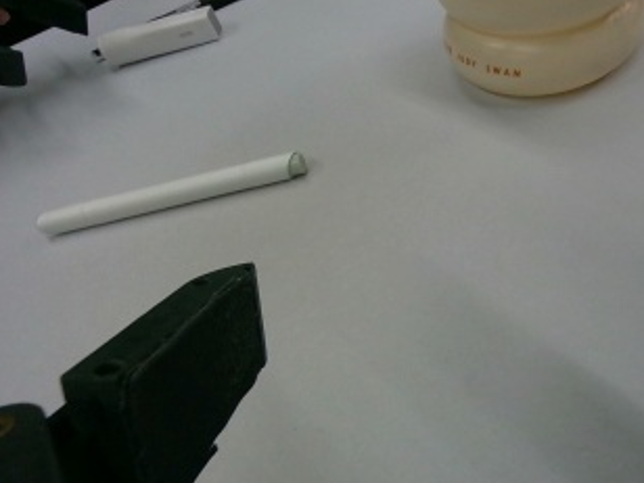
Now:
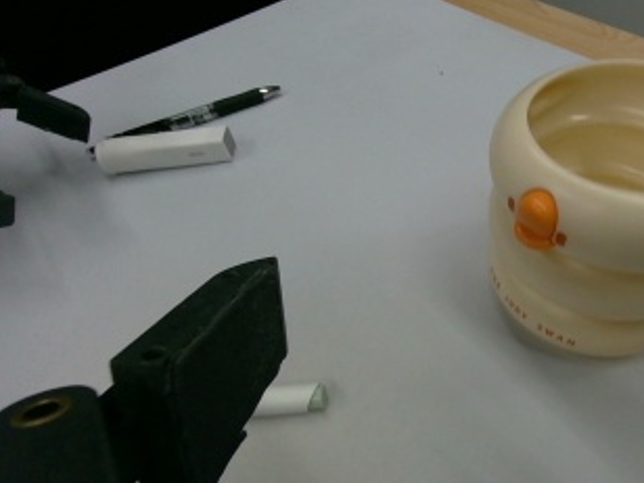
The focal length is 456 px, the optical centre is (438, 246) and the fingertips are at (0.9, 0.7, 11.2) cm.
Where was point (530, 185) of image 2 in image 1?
out of view
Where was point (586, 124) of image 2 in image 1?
out of view
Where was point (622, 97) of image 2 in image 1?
out of view
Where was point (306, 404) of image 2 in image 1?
[286, 170]
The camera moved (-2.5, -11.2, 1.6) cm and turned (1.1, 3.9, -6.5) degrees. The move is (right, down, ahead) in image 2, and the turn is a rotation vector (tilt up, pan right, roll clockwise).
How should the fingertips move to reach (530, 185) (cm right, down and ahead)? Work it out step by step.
In image 1: out of view, so can't triangulate
Depth: about 15.4 cm
Right of the camera = (x - centre x) * depth / focal length = (530 - 438) * 15.4 / 456 = 3.1 cm
Down from the camera = (y - centre y) * depth / focal length = (185 - 246) * 15.4 / 456 = -2.1 cm
From the fingertips = (right, down, depth) - fingertips = (3.1, -2.1, 15.4) - (0.9, 0.7, 11.2) = (2.2, -2.8, 4.2) cm
Between the fingers? no
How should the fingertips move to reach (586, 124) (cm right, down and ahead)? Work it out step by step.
In image 1: out of view, so can't triangulate
Depth: about 20.2 cm
Right of the camera = (x - centre x) * depth / focal length = (586 - 438) * 20.2 / 456 = 6.6 cm
Down from the camera = (y - centre y) * depth / focal length = (124 - 246) * 20.2 / 456 = -5.4 cm
From the fingertips = (right, down, depth) - fingertips = (6.6, -5.4, 20.2) - (0.9, 0.7, 11.2) = (5.7, -6.1, 9.0) cm
Between the fingers? no
